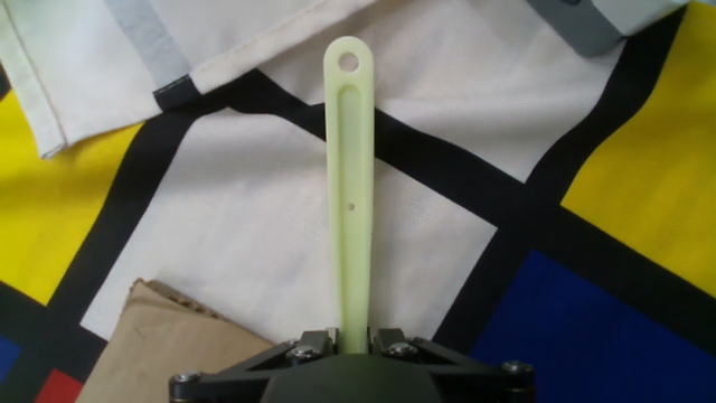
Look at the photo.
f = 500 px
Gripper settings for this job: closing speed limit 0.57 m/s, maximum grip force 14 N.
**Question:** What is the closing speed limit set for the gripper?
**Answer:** 0.57 m/s

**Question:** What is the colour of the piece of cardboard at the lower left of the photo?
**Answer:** Brown

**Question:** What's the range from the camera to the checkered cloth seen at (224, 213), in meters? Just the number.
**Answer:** 0.200

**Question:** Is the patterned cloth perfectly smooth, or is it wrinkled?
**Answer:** It is wrinkled

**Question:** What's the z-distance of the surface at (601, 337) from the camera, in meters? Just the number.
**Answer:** 0.199

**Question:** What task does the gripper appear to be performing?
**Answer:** Grasping a long handle

